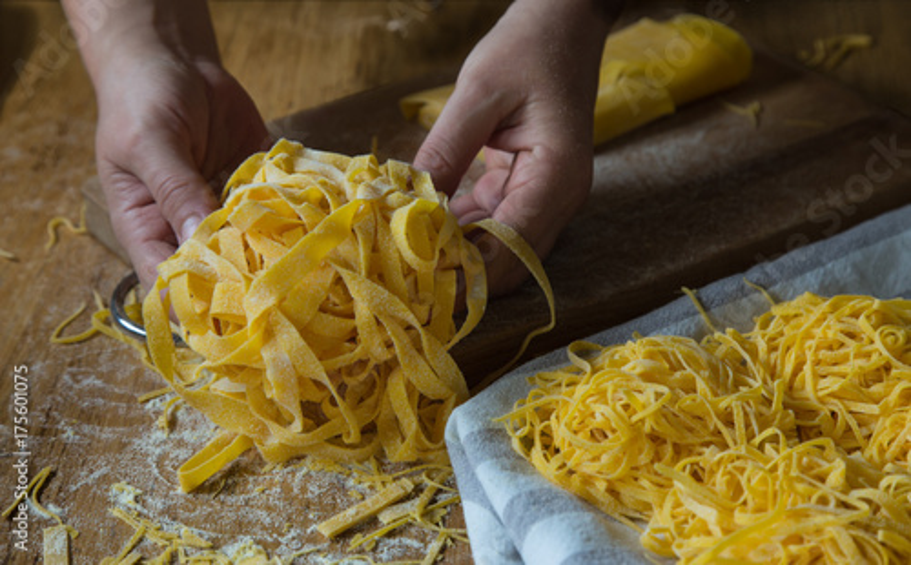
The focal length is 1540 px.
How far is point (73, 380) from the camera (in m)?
0.916
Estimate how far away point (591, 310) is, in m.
0.924
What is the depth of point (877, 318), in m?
0.822
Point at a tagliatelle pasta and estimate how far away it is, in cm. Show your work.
Position in the image: (321, 312)
Edges: (183, 396), (489, 221)
Span in the image = sqrt((489 - 183)^2 + (396 - 221)^2) = 353 px
Actual span ≈ 19.0 cm
Depth = focal length * actual span / span in the image = 1540 * 19.0 / 353 = 82.9 cm
